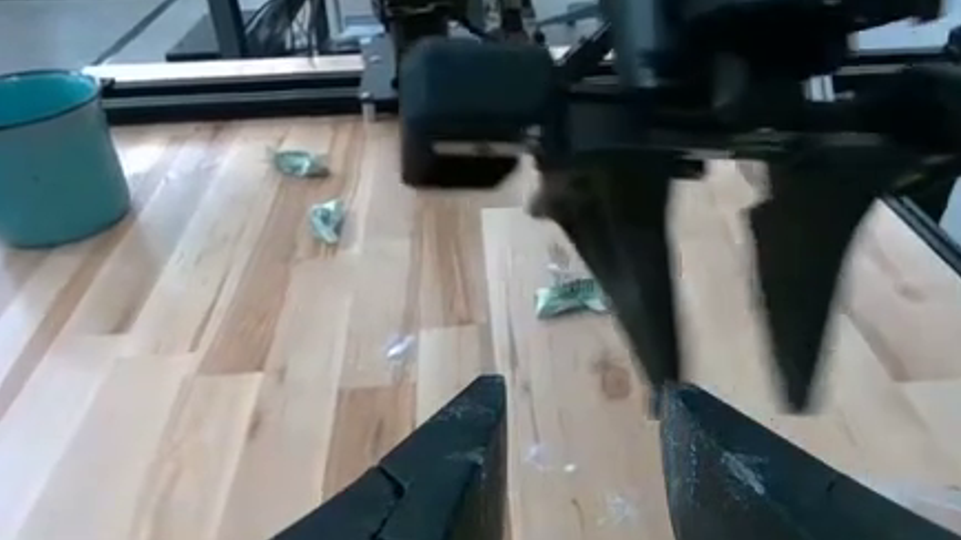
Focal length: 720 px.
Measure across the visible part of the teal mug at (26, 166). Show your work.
True span ≈ 13.2 cm
Edges: (3, 77), (48, 246)
Span in the image = √((48 − 3)² + (246 − 77)²) = 175 px
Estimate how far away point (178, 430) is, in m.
0.374
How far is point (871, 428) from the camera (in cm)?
36.8
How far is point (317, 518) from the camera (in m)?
0.065
